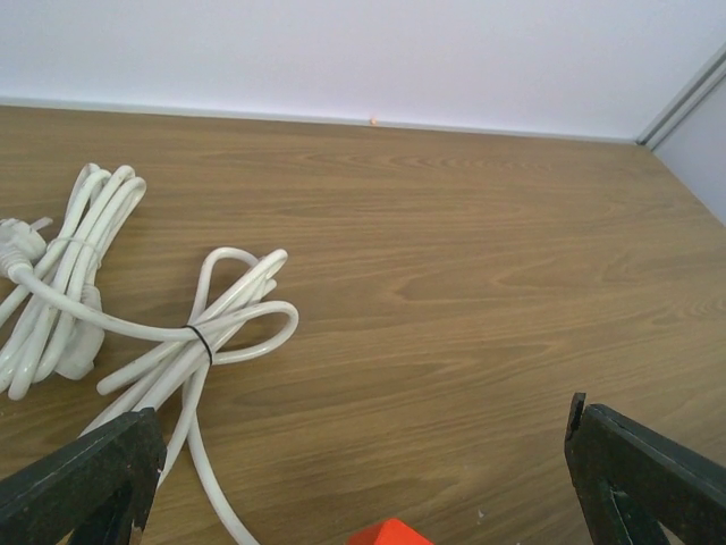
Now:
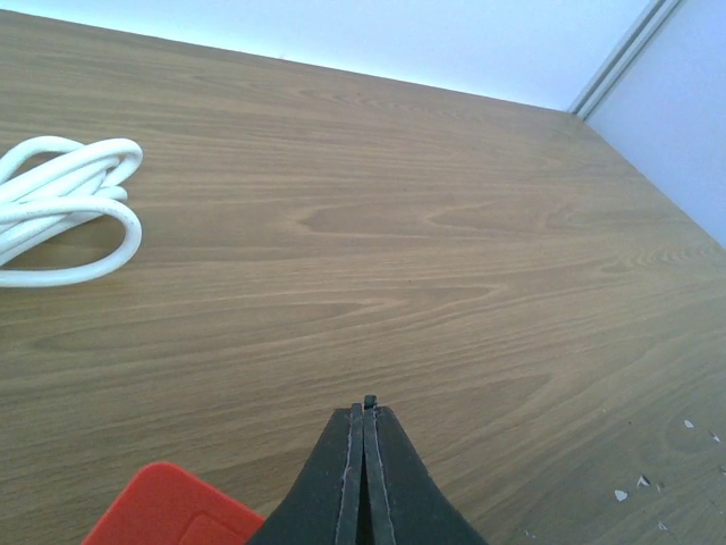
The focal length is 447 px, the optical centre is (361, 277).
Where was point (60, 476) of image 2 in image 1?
[262, 491]
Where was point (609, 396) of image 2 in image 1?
hidden
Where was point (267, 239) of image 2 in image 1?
[373, 309]
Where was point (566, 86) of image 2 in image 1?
[636, 119]
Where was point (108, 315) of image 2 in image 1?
[274, 377]
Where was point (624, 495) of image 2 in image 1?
hidden
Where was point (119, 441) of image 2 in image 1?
[292, 469]
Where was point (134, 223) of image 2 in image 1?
[295, 314]
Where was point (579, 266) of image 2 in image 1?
[630, 319]
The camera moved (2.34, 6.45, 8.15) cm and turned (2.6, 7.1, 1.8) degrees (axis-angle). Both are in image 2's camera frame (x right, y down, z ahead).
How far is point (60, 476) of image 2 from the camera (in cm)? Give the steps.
Match in image 1: (262, 491)
Lens distortion: small
With the camera's turn undone = (262, 491) rotated by (-2.6, -7.1, -1.8) degrees = (206, 529)
Shift in x = 206 - 60 = 146 px
Pixels from centre = 206 - 361 = -155 px
Depth = (focal length * move right - pixels from centre * move ahead) / shift = (447 * 2.34 - (-155) * 8.15) / 146 = (1045.98 - (-1263.25)) / 146 = 2309.23 / 146 = 15.8 cm
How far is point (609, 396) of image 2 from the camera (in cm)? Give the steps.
Match in image 1: hidden, so can't triangulate
Depth ≈ 29.2 cm
